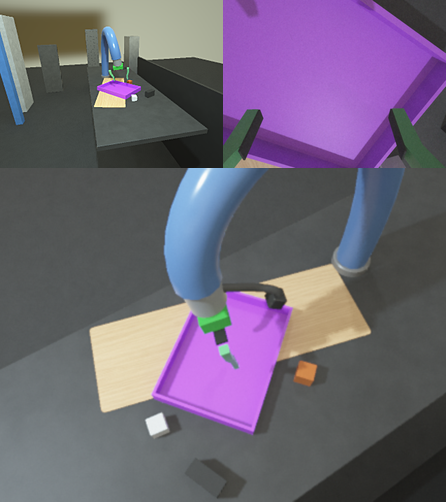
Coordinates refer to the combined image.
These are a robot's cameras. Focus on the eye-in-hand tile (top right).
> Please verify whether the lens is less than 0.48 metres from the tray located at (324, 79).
yes
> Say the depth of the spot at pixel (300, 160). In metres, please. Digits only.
0.239
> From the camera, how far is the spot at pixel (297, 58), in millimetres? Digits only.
198
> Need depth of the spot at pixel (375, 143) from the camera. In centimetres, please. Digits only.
26.2
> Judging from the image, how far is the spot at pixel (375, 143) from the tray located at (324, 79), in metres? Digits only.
0.129
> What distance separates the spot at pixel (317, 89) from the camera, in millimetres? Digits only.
216
